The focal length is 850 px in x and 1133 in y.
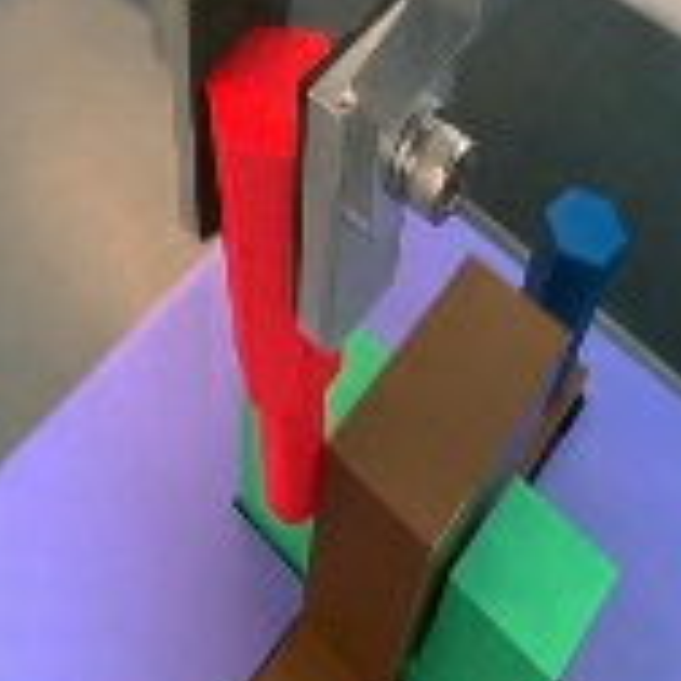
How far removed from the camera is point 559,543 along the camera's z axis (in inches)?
8.43

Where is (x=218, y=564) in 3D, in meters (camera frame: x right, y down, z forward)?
(-0.038, 0.053, 0.258)

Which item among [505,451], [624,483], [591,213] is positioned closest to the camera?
[505,451]

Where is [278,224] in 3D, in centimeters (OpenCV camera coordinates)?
(-1.1, -1.4, 14.2)

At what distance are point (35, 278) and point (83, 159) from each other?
0.060m

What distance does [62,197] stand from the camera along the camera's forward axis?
1.295ft

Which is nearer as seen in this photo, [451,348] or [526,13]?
[451,348]

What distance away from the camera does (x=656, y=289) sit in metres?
0.377

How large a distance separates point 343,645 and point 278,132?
0.134m

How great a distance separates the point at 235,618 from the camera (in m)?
0.251

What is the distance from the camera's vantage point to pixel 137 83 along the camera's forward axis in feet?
1.434

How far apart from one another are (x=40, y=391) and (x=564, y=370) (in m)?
0.207

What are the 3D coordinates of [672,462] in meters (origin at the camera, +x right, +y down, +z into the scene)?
(0.111, 0.031, 0.297)

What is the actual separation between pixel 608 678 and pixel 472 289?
0.344 feet

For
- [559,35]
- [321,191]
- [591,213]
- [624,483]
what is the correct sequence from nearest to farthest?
[321,191]
[591,213]
[624,483]
[559,35]

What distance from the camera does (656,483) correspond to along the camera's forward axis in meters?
0.292

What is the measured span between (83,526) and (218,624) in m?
0.050

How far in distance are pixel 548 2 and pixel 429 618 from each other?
0.213 m

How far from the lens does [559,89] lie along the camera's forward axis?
0.371 metres

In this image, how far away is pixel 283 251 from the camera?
147mm

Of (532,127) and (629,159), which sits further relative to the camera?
(532,127)

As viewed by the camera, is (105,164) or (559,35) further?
(105,164)

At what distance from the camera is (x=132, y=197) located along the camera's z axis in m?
0.399
